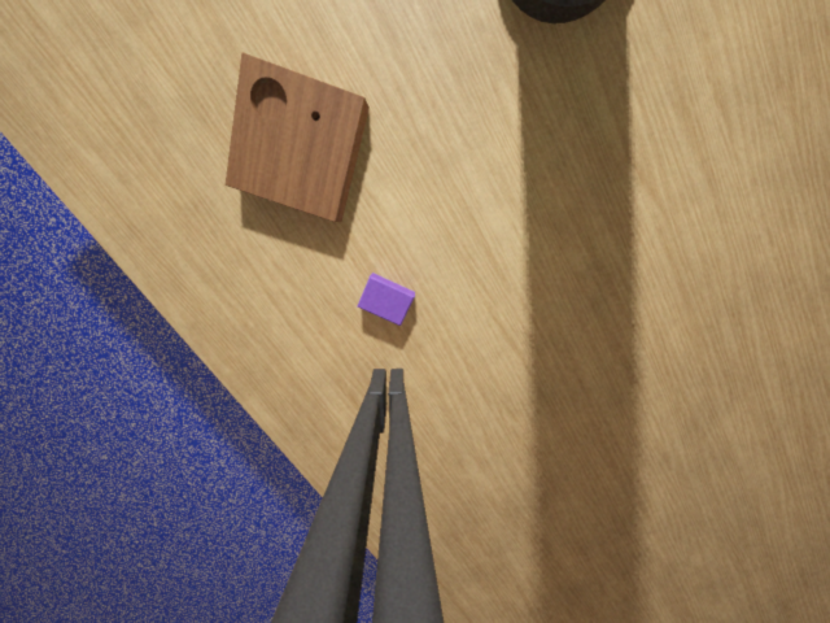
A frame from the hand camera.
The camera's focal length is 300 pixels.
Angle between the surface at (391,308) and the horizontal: 0 degrees
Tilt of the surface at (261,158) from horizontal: 0 degrees
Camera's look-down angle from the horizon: 73 degrees
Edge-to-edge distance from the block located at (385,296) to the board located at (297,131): 0.047 m
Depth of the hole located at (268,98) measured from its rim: 0.007 m
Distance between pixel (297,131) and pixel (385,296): 0.131 m
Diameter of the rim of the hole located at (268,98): 0.025 m
